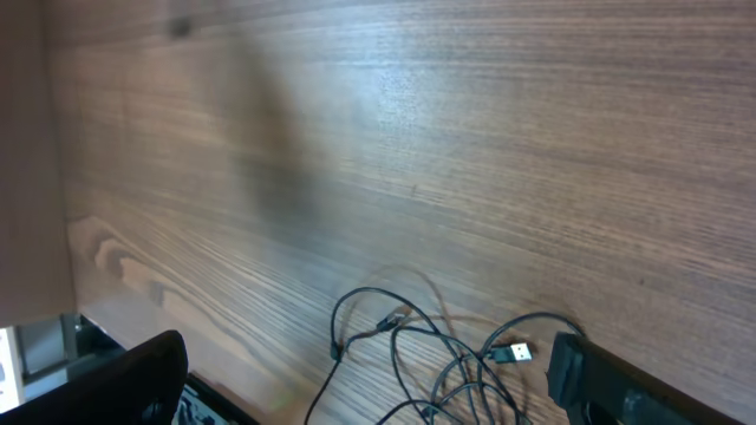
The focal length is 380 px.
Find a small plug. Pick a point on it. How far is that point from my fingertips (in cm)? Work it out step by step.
Where the fingertips would meet: pixel (373, 352), depth ≈ 9.5 cm
Small plug: pixel (513, 353), depth ≈ 29.2 cm
Ahead = object depth - fingertip depth = 29.2 - 9.5 = 19.7 cm
Right of the fingertips ≈ 10.7 cm
Down from the fingertips ≈ 7.4 cm
Straight-line distance = √(ahead² + right² + down²) = √(19.7² + 10.7² + 7.4²) = 23.6 cm
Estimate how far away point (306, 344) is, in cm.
42.6
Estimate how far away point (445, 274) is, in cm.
31.8
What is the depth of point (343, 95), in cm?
34.0
